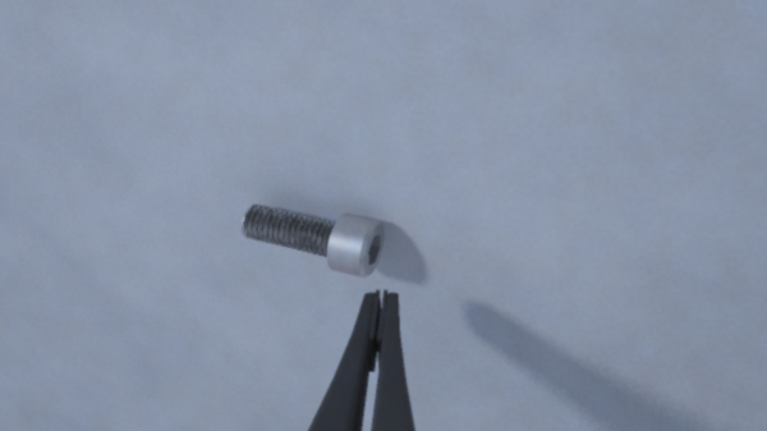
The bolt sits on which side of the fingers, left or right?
left
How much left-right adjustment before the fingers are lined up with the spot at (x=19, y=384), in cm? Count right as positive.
-14.0
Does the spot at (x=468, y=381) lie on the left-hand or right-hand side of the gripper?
right
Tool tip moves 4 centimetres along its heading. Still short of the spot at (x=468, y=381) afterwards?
no
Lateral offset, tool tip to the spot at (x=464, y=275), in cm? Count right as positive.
1.7
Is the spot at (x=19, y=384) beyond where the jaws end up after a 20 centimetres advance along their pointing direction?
no
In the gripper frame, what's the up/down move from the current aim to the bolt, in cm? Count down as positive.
-0.9
